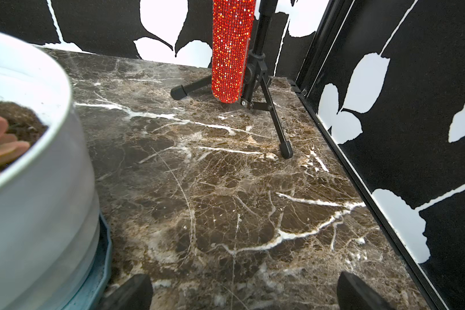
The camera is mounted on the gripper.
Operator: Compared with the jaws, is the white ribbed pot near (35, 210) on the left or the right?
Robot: left
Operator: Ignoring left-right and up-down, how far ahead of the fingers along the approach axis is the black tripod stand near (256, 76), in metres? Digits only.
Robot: 0.220
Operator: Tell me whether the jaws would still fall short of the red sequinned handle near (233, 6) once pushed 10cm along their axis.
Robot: Yes.
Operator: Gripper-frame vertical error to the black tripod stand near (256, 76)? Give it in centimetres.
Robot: up 7.8
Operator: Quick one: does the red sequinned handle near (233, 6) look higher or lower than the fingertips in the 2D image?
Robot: Higher.
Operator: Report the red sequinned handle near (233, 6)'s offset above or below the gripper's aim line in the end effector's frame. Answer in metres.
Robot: up 0.132
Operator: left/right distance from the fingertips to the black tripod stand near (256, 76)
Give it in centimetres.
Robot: right 1.8
